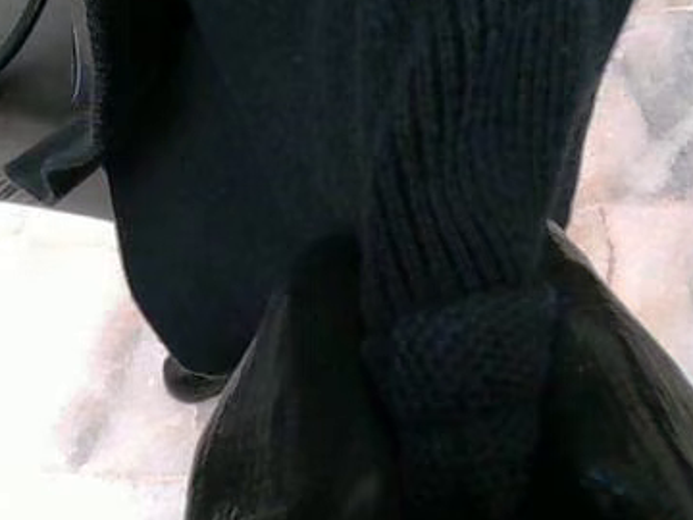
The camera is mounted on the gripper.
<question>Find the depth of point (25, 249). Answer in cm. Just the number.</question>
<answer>91.8</answer>
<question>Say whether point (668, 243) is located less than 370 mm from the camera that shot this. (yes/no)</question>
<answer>No.</answer>
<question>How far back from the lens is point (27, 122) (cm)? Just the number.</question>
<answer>26.9</answer>
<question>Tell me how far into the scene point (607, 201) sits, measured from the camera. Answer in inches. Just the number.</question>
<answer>33.8</answer>
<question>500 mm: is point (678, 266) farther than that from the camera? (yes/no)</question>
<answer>Yes.</answer>
